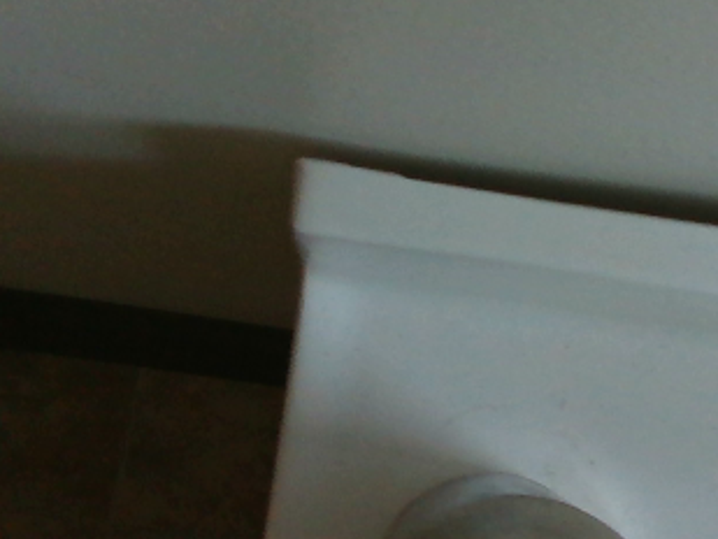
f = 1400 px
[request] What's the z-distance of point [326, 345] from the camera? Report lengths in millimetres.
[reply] Point [326, 345] lies at roughly 405 mm from the camera.
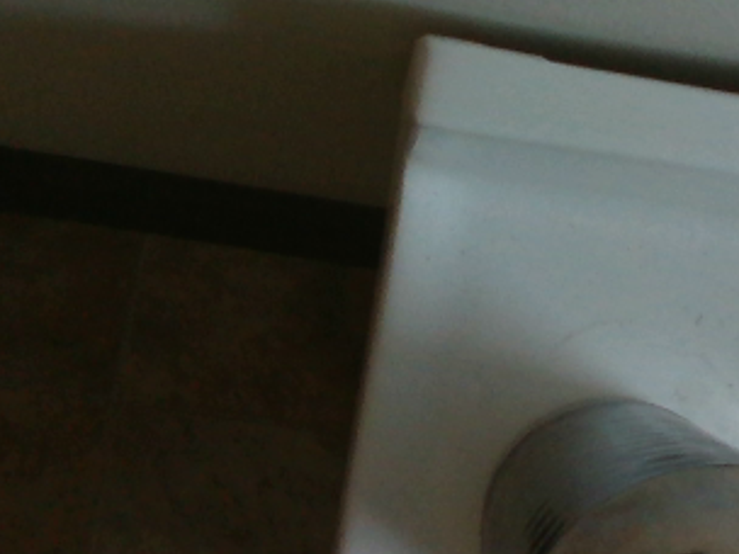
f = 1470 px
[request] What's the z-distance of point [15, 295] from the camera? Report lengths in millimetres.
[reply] Point [15, 295] lies at roughly 1162 mm from the camera.
